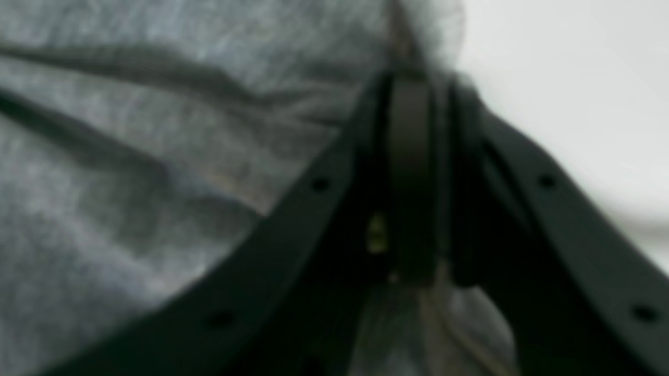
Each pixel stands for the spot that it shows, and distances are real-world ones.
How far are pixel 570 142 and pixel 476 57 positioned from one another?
2.8 centimetres

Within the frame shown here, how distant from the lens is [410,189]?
0.313 ft

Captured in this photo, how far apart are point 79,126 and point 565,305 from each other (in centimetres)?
11.7

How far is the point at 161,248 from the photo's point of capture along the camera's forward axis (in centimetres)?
13.1

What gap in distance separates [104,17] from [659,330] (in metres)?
0.129

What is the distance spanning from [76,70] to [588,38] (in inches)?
4.71

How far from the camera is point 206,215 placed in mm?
130

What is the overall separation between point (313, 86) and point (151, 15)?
0.136ft

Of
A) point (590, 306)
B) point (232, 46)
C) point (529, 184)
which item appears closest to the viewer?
point (590, 306)

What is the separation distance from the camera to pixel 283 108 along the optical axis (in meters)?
0.122

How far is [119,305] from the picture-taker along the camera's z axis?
0.449ft

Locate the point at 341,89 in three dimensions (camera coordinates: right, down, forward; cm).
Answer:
(0.2, -2.3, 11.6)

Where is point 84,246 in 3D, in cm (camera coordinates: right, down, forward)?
(-5.7, 1.3, 13.4)

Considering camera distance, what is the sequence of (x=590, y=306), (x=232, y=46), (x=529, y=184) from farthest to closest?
(x=232, y=46)
(x=529, y=184)
(x=590, y=306)

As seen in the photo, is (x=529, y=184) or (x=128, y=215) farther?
(x=128, y=215)

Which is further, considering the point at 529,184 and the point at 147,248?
the point at 147,248

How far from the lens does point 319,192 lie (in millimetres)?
85

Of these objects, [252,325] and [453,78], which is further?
[453,78]

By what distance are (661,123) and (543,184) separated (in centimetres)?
4.2

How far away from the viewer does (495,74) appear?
10.6cm

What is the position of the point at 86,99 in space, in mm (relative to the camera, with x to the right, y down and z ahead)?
(-57, -21, 131)

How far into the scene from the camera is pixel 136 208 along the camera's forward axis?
13.4cm

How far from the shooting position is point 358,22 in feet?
0.364
